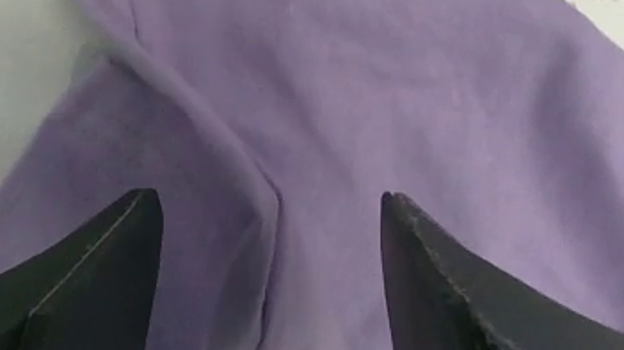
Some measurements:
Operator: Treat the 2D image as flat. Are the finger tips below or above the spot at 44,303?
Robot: above
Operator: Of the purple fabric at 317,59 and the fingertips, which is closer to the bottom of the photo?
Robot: the fingertips
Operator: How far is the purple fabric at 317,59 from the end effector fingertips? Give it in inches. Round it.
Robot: 2 inches
